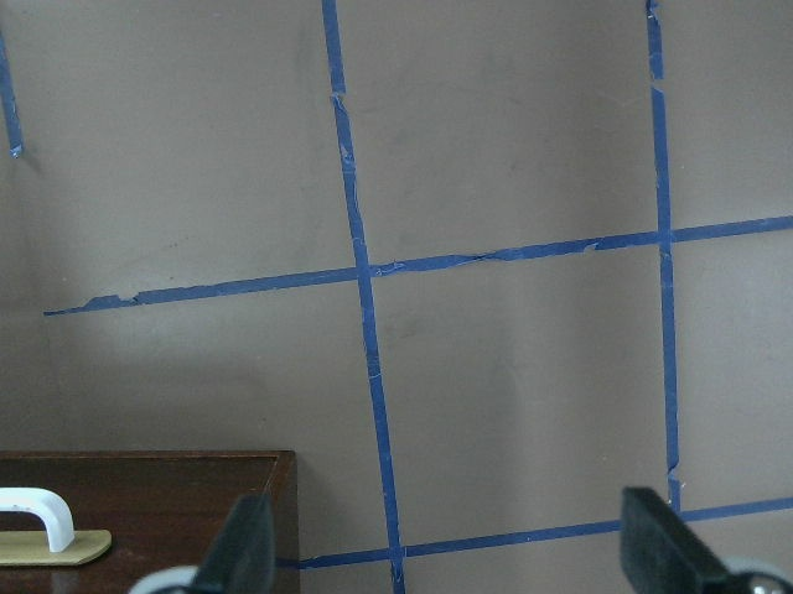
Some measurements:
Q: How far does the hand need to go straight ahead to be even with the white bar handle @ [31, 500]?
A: Looking down the gripper's axis, the fingertips are behind the white bar handle @ [31, 500] by 13.7 centimetres.
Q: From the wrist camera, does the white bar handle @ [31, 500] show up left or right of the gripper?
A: To reach the white bar handle @ [31, 500], the hand has to go left.
